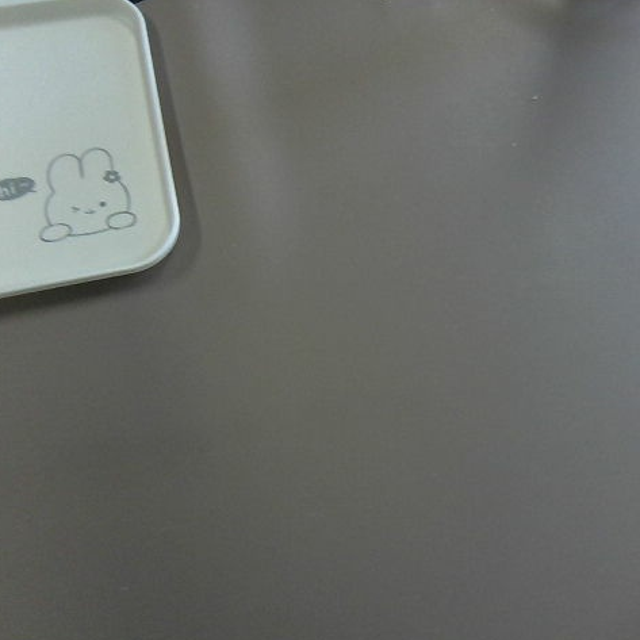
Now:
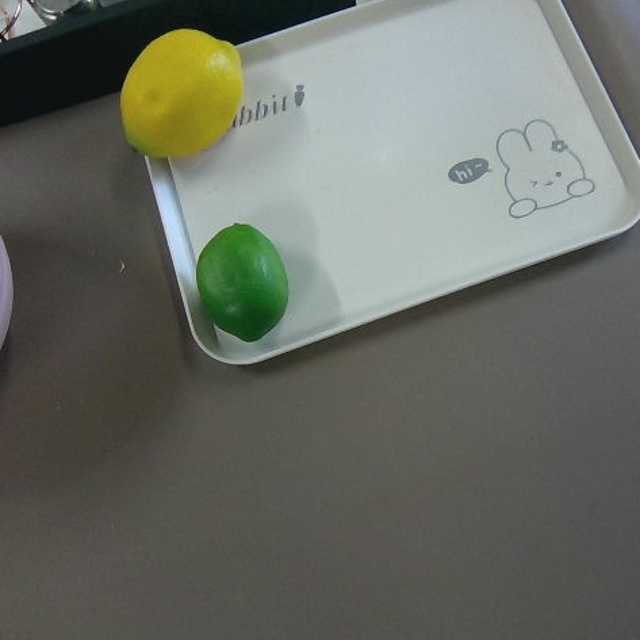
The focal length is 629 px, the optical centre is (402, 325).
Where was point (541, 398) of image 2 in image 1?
[13, 428]
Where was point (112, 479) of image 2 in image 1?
out of view
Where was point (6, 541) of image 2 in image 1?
out of view
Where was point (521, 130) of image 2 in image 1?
[78, 156]
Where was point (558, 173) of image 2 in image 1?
[102, 203]
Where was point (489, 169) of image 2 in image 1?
[33, 190]
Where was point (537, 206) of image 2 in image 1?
[71, 232]
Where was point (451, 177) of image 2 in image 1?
out of view
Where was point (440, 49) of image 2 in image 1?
[24, 67]
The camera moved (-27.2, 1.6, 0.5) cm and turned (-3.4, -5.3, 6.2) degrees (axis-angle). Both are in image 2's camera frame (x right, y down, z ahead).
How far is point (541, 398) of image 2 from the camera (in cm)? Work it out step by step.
Same point in image 1: (13, 428)
Lens distortion: small
Without the rotation = (13, 428) rotated by (3.4, 5.3, -6.2) degrees = (103, 422)
Shift in x = 103 − 541 = -438 px
Pixels from centre = 103 − 402 = -299 px
Depth = (focal length × move right − pixels from centre × move ahead) ÷ shift = (629 × (-27.2) − (-299) × 0.5) ÷ (-438) = (-17108.8 − (-149.5)) ÷ (-438) = -16959.3 ÷ (-438) = 38.7 cm
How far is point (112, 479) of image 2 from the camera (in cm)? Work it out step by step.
Same point in image 1: out of view, so can't triangulate
Estimated depth ≈ 38.4 cm
